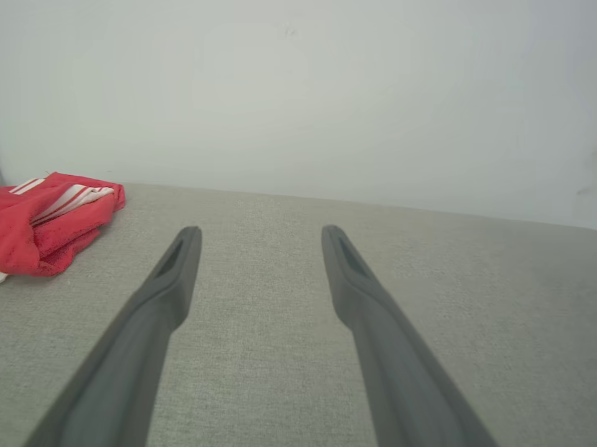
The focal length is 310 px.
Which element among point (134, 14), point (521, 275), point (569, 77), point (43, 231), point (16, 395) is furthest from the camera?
point (569, 77)

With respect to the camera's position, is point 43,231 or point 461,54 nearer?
point 43,231

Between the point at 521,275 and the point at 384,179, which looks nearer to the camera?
the point at 521,275

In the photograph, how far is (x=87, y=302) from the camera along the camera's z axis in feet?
0.812

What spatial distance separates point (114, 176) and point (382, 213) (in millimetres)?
593

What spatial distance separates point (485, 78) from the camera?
0.621 metres

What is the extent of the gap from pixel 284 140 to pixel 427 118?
0.993 ft

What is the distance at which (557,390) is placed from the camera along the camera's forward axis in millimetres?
251

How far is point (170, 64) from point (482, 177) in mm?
726

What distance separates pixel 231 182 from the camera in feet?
2.274

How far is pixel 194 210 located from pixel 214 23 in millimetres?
377

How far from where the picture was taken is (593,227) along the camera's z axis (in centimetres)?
82.3

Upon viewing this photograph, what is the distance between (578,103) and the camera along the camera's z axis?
0.658 metres

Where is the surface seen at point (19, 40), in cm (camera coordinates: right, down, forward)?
(-54.5, -36.0, 52.0)

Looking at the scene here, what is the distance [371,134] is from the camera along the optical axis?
661 millimetres

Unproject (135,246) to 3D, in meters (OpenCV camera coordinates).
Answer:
(-0.178, 0.026, 0.321)

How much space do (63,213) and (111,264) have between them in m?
0.092

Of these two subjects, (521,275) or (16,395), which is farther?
(521,275)

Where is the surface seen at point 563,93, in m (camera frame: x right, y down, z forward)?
(0.552, -0.271, 0.645)

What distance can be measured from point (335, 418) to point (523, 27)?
74.2 cm

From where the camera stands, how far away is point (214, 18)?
1.754ft

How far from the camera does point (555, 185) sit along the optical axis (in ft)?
2.481

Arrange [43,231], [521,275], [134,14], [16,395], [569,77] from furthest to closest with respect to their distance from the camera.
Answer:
[569,77]
[134,14]
[521,275]
[43,231]
[16,395]
